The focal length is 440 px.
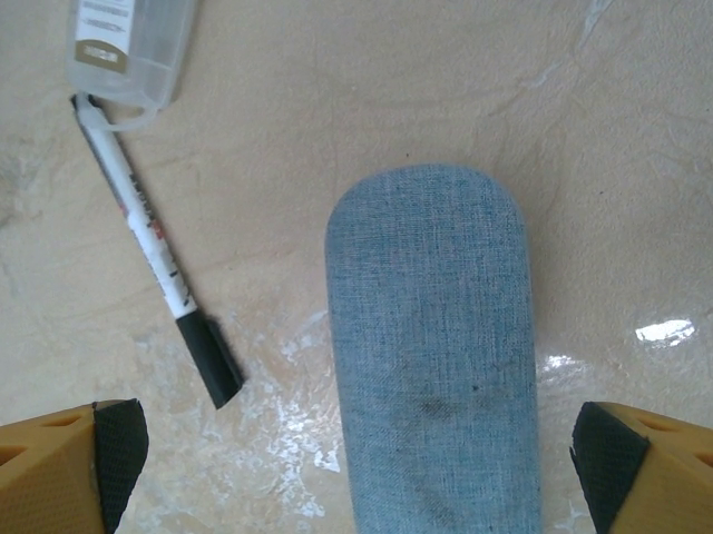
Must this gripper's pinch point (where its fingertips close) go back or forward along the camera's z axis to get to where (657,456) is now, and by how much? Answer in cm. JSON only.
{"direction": "back", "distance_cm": 2.5}

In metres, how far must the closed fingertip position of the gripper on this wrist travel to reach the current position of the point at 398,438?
0.043

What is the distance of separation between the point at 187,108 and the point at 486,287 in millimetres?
133

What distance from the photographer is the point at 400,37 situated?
0.144m

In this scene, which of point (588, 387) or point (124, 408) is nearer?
point (124, 408)

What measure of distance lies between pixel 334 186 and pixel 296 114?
0.098 ft

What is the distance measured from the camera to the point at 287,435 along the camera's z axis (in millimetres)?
187

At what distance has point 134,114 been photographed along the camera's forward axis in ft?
0.592

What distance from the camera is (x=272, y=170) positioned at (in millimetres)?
167

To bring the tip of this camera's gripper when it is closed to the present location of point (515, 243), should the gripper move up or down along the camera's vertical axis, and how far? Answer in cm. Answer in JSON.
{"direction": "up", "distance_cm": 4.0}

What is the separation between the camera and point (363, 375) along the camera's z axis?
0.132m

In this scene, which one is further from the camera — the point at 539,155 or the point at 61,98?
the point at 61,98

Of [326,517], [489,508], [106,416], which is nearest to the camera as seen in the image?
[106,416]

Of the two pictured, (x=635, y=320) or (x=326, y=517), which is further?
(x=326, y=517)

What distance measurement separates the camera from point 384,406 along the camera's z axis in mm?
130

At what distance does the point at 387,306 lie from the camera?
127mm

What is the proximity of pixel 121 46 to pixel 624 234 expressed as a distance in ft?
0.596

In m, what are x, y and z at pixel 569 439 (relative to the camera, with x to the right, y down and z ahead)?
(0.075, 0.061, 0.151)

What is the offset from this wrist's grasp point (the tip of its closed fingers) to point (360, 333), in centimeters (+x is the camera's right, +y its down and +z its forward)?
(0.1, -1.3, 3.7)

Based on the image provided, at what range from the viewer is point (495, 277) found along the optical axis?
122 mm

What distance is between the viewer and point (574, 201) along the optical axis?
13.7 cm

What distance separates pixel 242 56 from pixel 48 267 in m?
0.142

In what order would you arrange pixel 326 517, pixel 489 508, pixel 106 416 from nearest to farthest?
1. pixel 106 416
2. pixel 489 508
3. pixel 326 517

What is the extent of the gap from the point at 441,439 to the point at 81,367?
185 mm

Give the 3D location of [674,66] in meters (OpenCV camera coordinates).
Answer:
(0.091, -0.056, 0.123)

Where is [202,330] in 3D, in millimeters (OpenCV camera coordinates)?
(-63, 28, 183)

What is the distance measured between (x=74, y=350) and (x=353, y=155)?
173 mm
